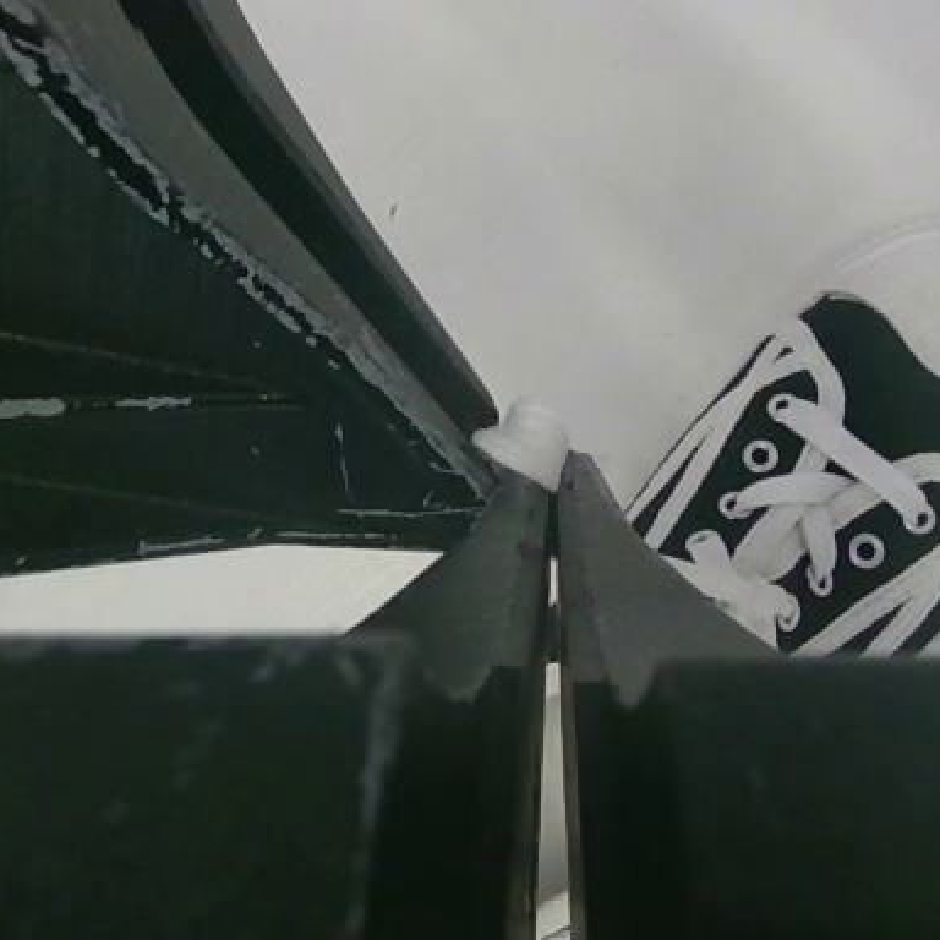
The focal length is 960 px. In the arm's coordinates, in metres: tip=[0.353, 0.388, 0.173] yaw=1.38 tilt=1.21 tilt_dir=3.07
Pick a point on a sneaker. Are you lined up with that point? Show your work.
Sneaker: at (857, 485)
Going straight down, the gripper lands at: (554, 477)
Error right in the picture ≈ 0.044 m
Error up in the picture ≈ 0.015 m
Picture right, in the arm's axes = (cos(yaw), sin(yaw)) = (cos(1.38), sin(1.38)) = (0.190, 0.982)
Picture up, in the arm's axes = (-sin(yaw), cos(yaw)) = (-0.982, 0.190)
Move = error right × picture right + error up × picture up = 0.044 × (0.190, 0.982) + 0.015 × (-0.982, 0.190) = (-0.006, 0.046) m
New position = tip + move = (0.353, 0.388) + (-0.006, 0.046) = (0.347, 0.434) m
Length of the move = √((-0.006)² + 0.046²) = 0.046 m
Lined up (within 0.02 m)? 0.046 ≥ 0.02, so no
